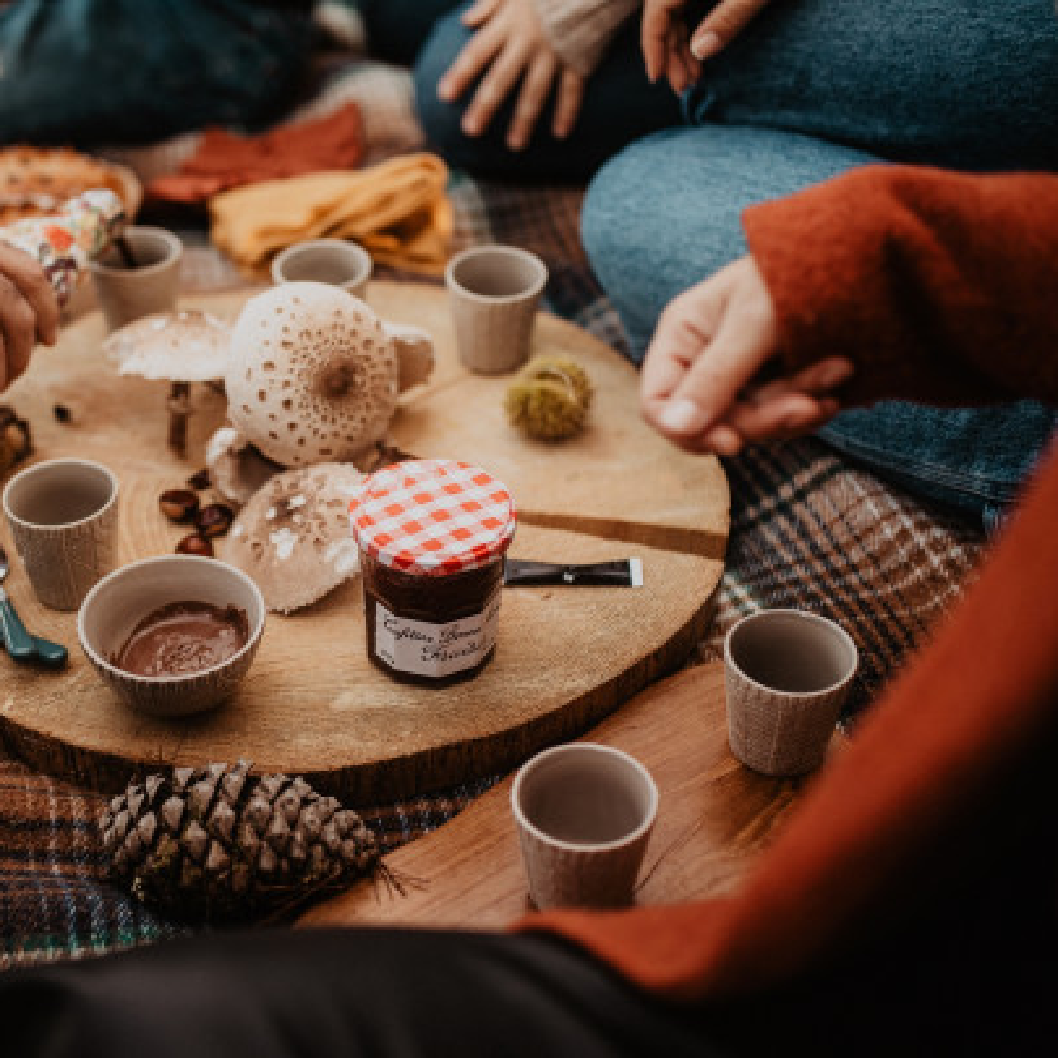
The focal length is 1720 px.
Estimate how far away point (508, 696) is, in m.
0.751
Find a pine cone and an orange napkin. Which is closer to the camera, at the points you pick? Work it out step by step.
Pine cone: at (231, 842), depth ≈ 68.9 cm
Orange napkin: at (343, 210), depth ≈ 111.4 cm
Depths: 68.9 < 111.4
Answer: pine cone
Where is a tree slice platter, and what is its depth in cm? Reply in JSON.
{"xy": [322, 643], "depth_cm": 78.2}
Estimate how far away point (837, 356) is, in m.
0.631
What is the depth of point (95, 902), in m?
0.729
